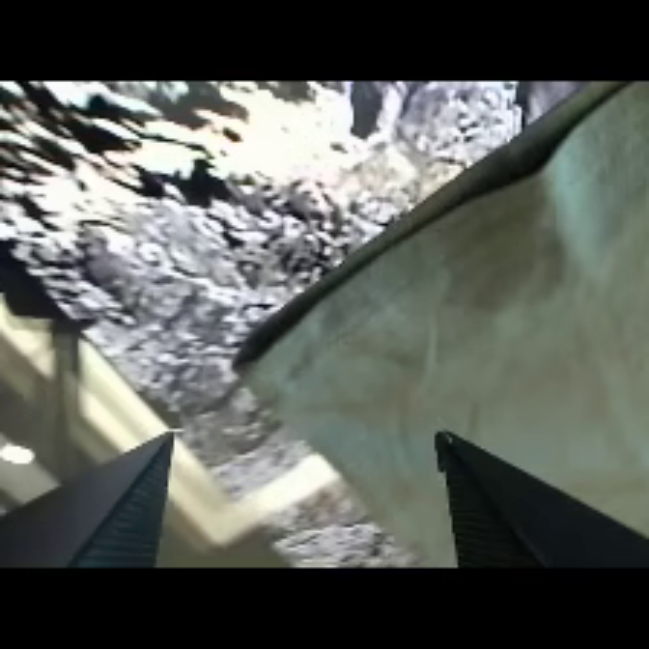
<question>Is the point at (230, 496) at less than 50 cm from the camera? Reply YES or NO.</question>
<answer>YES</answer>
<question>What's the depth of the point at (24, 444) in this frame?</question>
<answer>19.2 cm</answer>
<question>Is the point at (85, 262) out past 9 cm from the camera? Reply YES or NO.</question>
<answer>YES</answer>
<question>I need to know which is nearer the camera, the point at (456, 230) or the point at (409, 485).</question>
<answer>the point at (456, 230)</answer>
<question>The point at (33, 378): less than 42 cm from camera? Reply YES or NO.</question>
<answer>YES</answer>
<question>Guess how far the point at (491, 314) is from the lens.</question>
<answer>20.2 cm</answer>
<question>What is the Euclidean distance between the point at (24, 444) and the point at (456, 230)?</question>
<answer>13.1 cm</answer>
